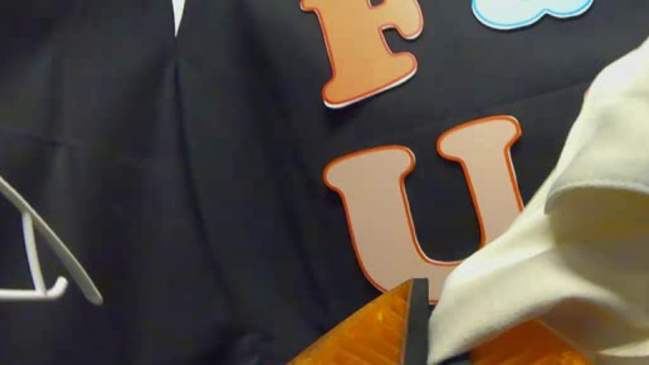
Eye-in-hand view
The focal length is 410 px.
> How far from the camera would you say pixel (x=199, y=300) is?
~26.2 in
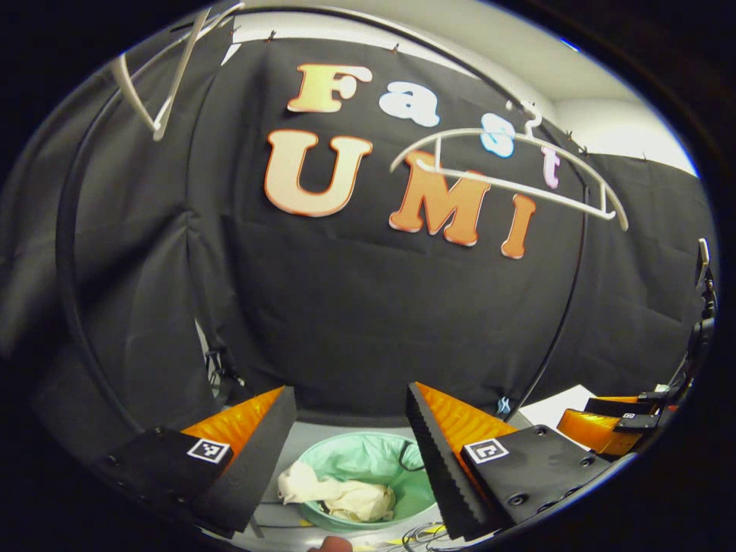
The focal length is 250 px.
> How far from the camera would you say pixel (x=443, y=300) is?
~32.5 in
